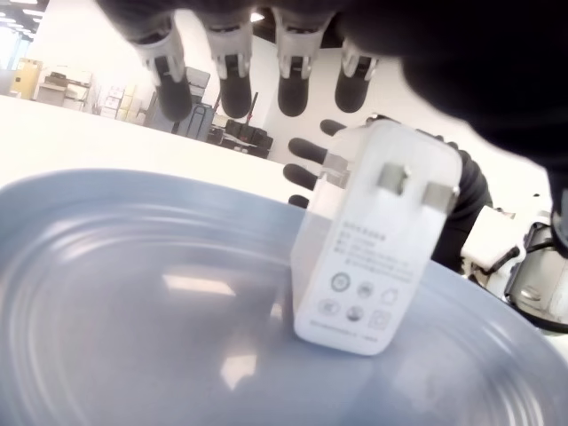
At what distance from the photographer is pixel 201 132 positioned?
5073 mm

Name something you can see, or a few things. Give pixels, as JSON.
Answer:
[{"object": "white block-shaped plastic charger", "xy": [376, 240]}]
